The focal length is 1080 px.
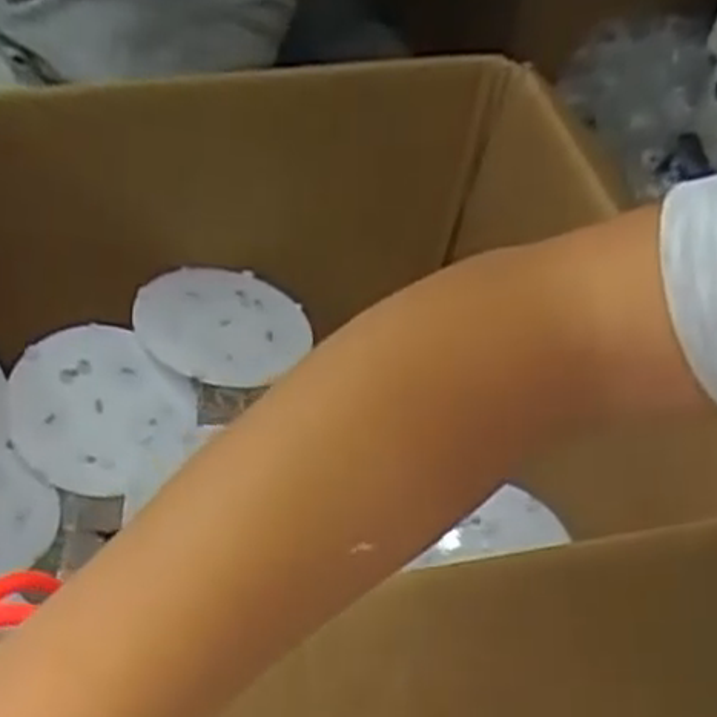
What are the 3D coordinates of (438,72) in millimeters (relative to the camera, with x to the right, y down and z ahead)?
(52, -197, 788)

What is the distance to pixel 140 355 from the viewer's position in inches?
29.78

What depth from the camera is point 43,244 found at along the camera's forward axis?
783mm

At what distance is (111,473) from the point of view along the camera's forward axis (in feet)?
2.32

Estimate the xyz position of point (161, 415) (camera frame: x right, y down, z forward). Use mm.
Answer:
(-139, 40, 748)

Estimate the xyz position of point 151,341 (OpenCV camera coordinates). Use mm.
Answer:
(-149, -12, 762)

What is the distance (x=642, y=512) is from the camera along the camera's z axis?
1.724ft

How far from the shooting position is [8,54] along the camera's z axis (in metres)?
0.82

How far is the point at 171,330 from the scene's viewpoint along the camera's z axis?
2.533 ft

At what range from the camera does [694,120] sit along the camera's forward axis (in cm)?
156.1

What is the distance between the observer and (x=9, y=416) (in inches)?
28.56

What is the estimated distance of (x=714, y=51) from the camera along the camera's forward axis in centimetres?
153.7

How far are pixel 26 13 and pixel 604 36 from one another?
1.04 m
